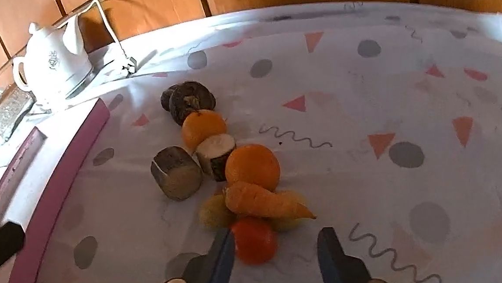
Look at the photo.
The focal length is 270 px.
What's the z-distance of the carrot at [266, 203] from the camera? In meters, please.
Around 0.154 meters.
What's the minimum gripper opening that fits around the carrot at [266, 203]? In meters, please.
Close to 0.016 meters.
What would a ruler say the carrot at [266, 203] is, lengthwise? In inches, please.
That's around 2.1 inches.
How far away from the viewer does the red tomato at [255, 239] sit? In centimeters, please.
I'd say 15.2 centimeters.
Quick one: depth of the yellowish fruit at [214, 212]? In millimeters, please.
Estimated at 170 millimeters.
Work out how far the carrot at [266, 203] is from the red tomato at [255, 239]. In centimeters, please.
Around 2.2 centimeters, point to point.
